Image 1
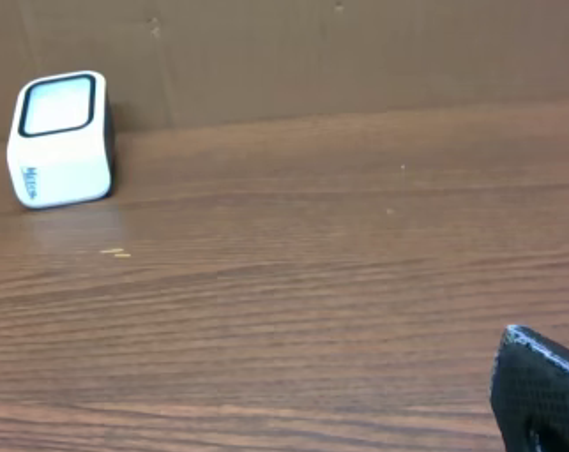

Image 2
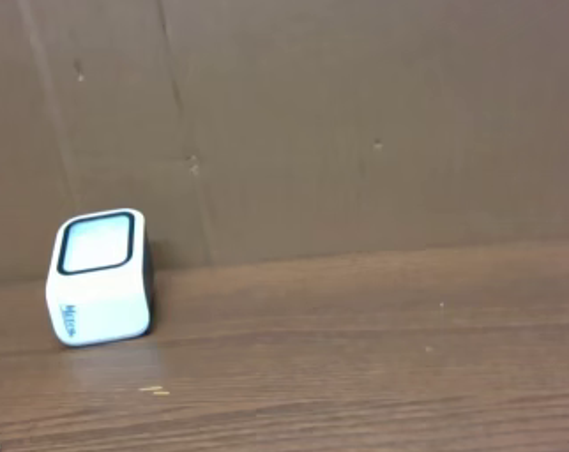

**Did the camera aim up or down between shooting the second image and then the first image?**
down

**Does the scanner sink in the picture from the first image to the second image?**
yes

